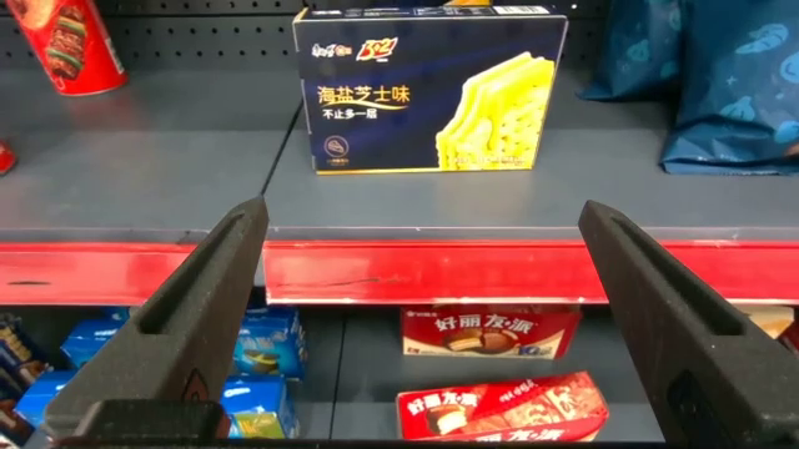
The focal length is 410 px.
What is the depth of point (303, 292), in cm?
26.8
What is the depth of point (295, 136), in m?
0.361
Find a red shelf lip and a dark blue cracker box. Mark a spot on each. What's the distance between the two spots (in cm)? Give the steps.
Red shelf lip: at (322, 272), depth ~ 26.4 cm
Dark blue cracker box: at (428, 79), depth ~ 26.8 cm
Offset in the image plane ~ 14.4 cm
Depth offset = 26.8 - 26.4 = 0.4 cm
Total distance = sqrt(offset in the image plane**2 + depth offset**2) = sqrt(14.4**2 + 0.4**2) = 14.4 cm
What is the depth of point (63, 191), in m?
0.297
